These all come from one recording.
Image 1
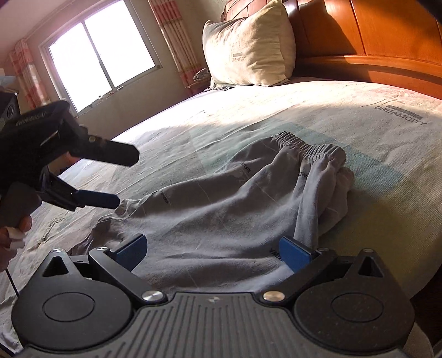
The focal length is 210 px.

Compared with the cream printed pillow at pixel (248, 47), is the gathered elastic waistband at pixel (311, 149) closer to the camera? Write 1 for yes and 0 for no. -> 1
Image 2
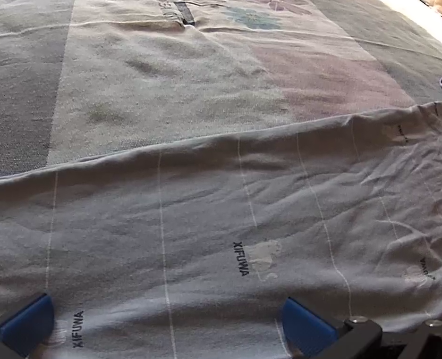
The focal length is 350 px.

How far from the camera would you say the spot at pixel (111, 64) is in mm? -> 259 millimetres
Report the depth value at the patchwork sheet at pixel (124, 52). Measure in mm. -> 275 millimetres
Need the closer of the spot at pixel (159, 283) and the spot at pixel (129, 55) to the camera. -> the spot at pixel (159, 283)
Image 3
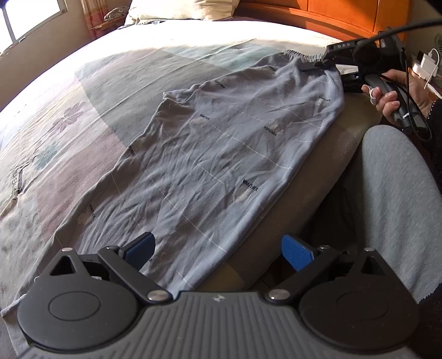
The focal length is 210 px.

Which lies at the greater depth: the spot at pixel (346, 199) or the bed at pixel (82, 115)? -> the bed at pixel (82, 115)
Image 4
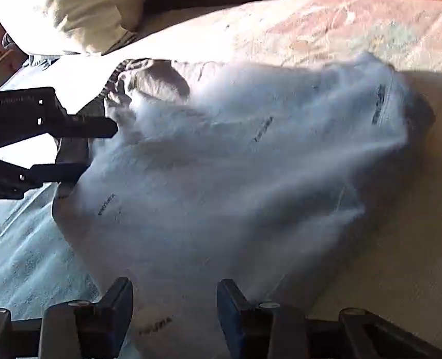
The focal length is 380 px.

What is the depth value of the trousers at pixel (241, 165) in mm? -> 229 millimetres
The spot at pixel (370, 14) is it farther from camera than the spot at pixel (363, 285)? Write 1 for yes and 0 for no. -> 1
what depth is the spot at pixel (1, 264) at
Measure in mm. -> 311 millimetres
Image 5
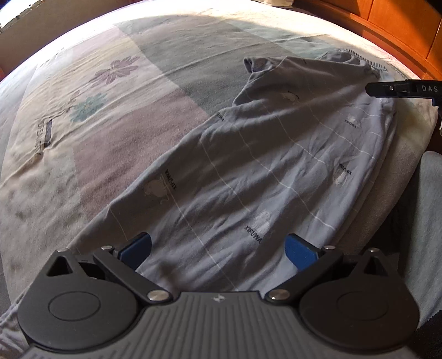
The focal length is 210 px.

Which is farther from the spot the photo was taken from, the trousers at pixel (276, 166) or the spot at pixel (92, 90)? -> the spot at pixel (92, 90)
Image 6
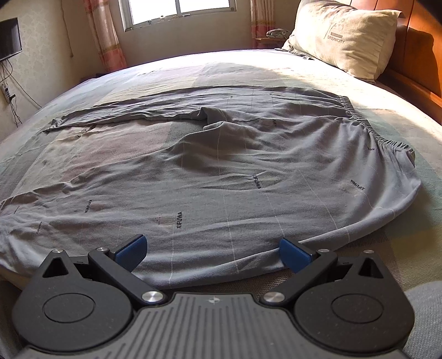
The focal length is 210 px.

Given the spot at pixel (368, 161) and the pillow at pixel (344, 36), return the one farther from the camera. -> the pillow at pixel (344, 36)
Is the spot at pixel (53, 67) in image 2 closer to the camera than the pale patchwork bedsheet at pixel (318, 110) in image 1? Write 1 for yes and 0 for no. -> 1
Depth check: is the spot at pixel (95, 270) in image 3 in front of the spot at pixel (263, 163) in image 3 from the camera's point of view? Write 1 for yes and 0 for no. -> 1
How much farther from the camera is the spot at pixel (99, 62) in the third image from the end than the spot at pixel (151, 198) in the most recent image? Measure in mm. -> 451 millimetres
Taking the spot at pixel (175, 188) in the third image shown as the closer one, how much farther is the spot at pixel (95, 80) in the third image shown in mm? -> 219 millimetres
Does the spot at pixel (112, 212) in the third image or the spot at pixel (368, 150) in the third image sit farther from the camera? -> the spot at pixel (368, 150) in the third image
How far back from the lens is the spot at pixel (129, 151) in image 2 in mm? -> 188 millimetres
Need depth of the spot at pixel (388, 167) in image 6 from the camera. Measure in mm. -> 184 millimetres
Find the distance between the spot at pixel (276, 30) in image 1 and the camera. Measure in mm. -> 524 millimetres
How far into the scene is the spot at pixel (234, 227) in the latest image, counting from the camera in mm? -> 168 millimetres
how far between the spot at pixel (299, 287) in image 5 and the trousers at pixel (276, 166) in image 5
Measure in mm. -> 139 millimetres
